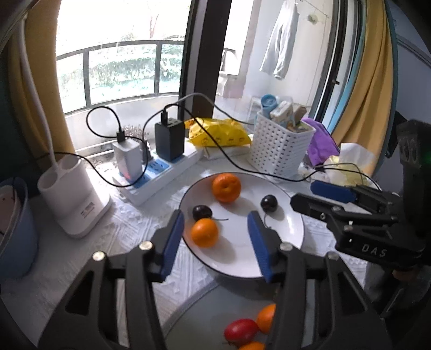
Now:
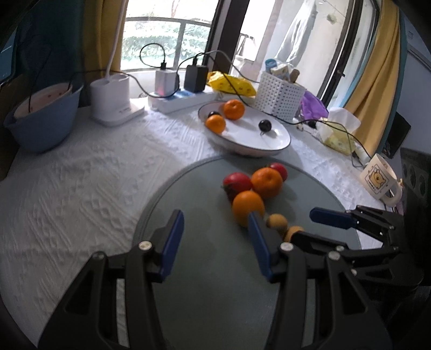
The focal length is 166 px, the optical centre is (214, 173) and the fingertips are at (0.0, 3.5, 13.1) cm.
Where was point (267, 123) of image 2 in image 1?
[272, 201]
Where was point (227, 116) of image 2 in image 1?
[218, 199]
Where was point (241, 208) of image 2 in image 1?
out of view
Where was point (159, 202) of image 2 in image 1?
out of view
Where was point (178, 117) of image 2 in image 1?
[154, 213]
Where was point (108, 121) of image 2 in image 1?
[72, 233]
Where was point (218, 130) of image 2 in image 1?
[209, 245]
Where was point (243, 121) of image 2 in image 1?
[240, 200]
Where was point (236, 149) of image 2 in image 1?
[235, 277]
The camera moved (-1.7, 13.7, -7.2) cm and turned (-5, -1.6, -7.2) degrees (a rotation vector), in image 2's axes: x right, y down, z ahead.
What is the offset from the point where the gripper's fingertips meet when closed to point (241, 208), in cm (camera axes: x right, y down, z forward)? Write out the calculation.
In image 1: out of view, so can't triangulate
Estimated depth ≈ 15.5 cm
Right of the camera = (x − centre x) × depth / focal length = (241 − 214) × 15.5 / 166 = 2.5 cm
Down from the camera = (y − centre y) × depth / focal length = (208 − 173) × 15.5 / 166 = 3.3 cm
From the fingertips = (right, down, depth) − fingertips = (2.5, 3.3, 15.5) − (0.0, 3.5, 13.1) = (2.5, -0.2, 2.4) cm
Is that point where the fingertips would close? no
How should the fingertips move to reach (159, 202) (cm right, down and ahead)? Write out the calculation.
In image 1: out of view, so can't triangulate
Estimated depth ≈ 16.8 cm
Right of the camera ≈ -5.8 cm
Down from the camera ≈ 3.0 cm
From the fingertips = (right, down, depth) − fingertips = (-5.8, 3.0, 16.8) − (0.0, 3.5, 13.1) = (-5.8, -0.5, 3.7) cm
Is that point where the fingertips would close? no
